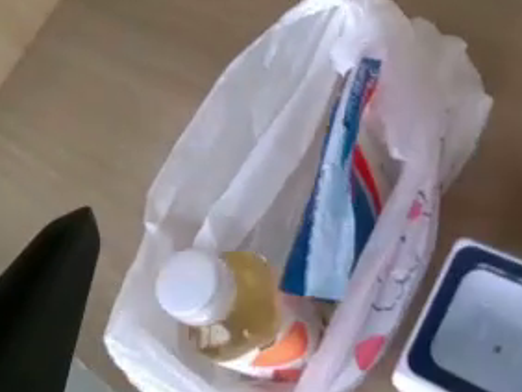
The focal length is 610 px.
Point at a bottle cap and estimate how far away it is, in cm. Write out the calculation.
Position in the image: (197, 280)
Edge pixels: (156, 287), (234, 287)
Size in the image = 234 - 156 = 78 px
Real size ≈ 4.2 cm
Depth = focal length · real size / size in the image = 610 · 4.2 / 78 = 32.8 cm
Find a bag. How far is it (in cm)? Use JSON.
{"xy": [234, 183], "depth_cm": 49.3}
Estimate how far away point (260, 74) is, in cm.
48.7
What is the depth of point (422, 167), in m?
0.407
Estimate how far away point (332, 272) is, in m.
0.360
